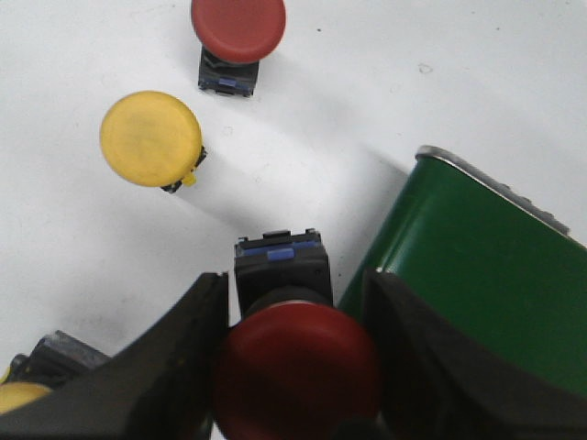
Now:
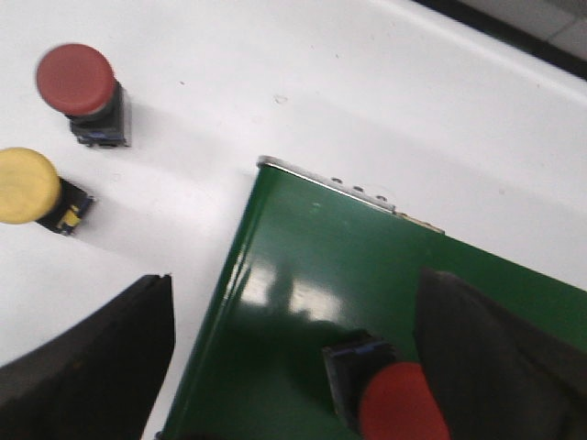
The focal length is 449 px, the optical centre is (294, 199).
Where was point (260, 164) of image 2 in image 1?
[423, 155]
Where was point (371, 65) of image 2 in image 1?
[530, 45]
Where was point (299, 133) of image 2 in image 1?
[436, 113]
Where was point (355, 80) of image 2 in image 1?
[510, 60]
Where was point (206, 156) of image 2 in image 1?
[330, 122]
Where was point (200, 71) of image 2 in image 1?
[339, 18]
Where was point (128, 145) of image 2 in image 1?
[249, 96]
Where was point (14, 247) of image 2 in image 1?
[105, 192]
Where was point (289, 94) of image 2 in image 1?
[434, 64]
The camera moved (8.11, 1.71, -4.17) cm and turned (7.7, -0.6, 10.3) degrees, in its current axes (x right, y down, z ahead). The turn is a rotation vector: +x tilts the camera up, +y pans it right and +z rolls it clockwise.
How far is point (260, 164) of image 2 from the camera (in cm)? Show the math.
Match in image 1: (423, 155)
Lens distortion: small
Corrected for the turn = (423, 155) rotated by (-7.7, 0.6, -10.3) degrees = (423, 192)
Disparity in x = 423 - 260 = 163 px
Pixels from centre = 423 - 294 = 129 px
Depth = (focal length * move right - pixels from centre * move ahead) / disparity = (449 * 8.11 - 129 * (-4.17)) / 163 = (3641.39 - (-537.93)) / 163 = 4179.32 / 163 = 25.6 cm
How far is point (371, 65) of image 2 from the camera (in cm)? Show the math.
Match in image 1: (530, 45)
Lens distortion: small
Corrected for the turn = (530, 45) rotated by (-7.7, 0.6, -10.3) degrees = (501, 71)
Disparity in x = 501 - 371 = 130 px
Pixels from centre = 501 - 294 = 207 px
Depth = (focal length * move right - pixels from centre * move ahead) / disparity = (449 * 8.11 - 207 * (-4.17)) / 130 = (3641.39 - (-863.19)) / 130 = 4504.58 / 130 = 34.7 cm
